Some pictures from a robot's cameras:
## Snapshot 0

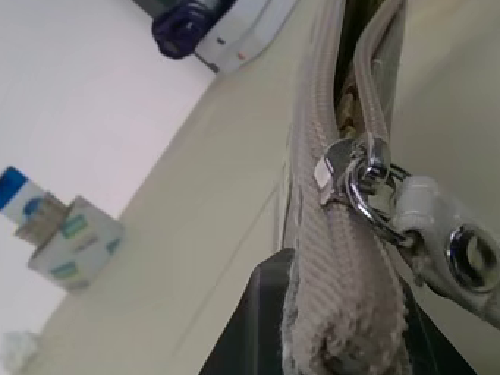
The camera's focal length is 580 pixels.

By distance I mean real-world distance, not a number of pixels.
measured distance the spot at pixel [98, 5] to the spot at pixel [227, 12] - 13.0 inches.
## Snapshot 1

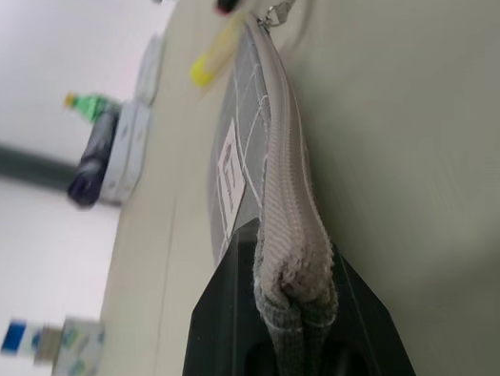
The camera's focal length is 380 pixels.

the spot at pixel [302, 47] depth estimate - 8.5 inches.
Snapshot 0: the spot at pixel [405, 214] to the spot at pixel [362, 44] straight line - 2.1 inches.
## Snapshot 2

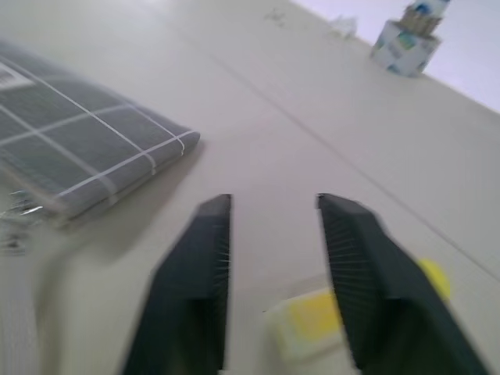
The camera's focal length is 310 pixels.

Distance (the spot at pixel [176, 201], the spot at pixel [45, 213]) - 2.5 inches.
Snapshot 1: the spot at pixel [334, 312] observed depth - 2.4 inches.
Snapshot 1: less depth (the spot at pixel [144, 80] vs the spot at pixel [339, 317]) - The spot at pixel [339, 317].
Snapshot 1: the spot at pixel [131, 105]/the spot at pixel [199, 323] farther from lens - The spot at pixel [131, 105].
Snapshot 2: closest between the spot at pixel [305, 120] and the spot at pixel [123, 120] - The spot at pixel [123, 120].
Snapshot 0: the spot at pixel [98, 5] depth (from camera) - 33.8 inches.
